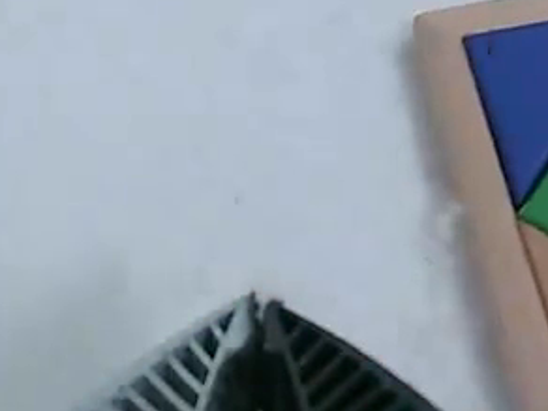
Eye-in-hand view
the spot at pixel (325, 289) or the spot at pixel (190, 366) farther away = The spot at pixel (325, 289)
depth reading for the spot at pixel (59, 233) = 21.8 centimeters
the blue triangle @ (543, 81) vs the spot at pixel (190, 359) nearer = The spot at pixel (190, 359)
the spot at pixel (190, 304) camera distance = 20.4 centimeters
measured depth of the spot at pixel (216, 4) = 24.1 centimeters
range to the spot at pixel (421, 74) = 22.0 centimeters
